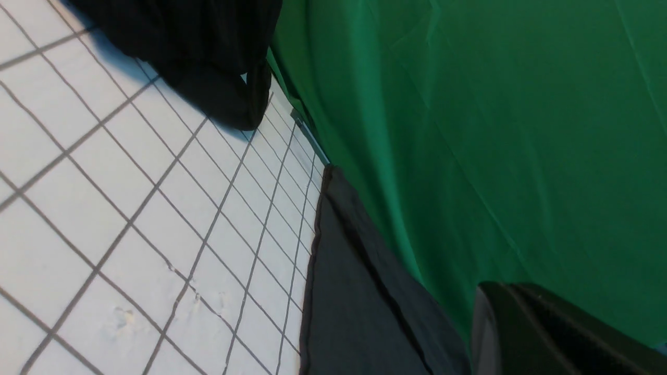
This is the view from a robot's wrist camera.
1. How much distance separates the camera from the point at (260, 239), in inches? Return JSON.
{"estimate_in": 16}
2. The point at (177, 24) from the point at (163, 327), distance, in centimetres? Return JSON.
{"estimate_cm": 19}
